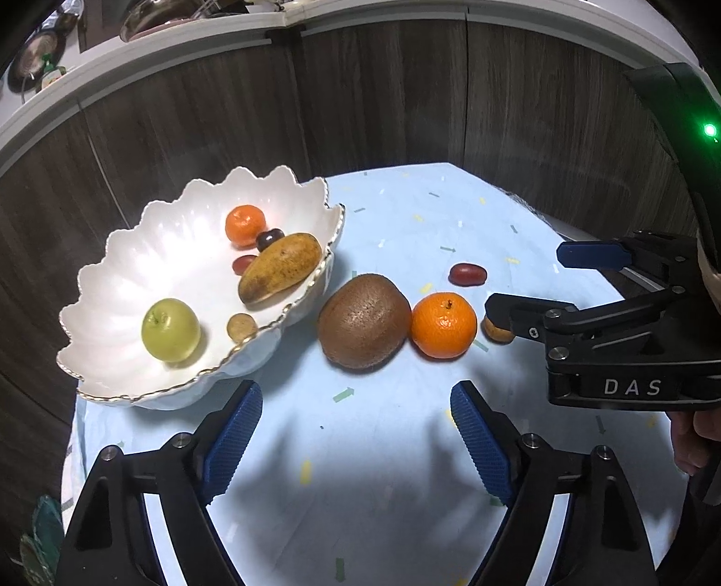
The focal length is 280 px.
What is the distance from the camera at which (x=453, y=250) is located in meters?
0.269

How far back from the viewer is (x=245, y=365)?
143mm

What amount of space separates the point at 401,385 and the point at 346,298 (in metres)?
0.068

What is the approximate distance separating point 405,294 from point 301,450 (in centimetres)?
14.6

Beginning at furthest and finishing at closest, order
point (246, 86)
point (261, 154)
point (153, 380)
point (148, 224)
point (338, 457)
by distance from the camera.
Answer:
point (261, 154), point (246, 86), point (148, 224), point (153, 380), point (338, 457)

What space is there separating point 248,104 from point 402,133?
0.316m

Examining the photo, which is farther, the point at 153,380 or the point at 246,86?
the point at 246,86

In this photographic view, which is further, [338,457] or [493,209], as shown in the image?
[493,209]

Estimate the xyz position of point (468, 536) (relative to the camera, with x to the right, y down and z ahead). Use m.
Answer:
(0.061, 0.132, 0.103)

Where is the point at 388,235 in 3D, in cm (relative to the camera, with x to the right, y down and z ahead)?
(2.9, -6.0, 29.2)

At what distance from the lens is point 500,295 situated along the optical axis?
5.20 inches

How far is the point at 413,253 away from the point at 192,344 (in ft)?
0.692

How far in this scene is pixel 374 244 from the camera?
0.928 ft

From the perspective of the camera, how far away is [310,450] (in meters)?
0.151

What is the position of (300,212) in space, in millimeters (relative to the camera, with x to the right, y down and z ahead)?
(-60, -80, 270)

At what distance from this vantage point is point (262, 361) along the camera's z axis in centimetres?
16.2

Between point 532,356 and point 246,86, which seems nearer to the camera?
point 532,356

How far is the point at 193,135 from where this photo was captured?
0.390 meters

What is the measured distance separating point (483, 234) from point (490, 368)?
0.161 metres

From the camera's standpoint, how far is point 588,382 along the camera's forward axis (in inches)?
2.46

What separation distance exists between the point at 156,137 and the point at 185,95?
9.2 cm

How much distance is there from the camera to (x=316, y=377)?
0.187 m

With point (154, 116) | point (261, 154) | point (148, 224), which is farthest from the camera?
point (261, 154)
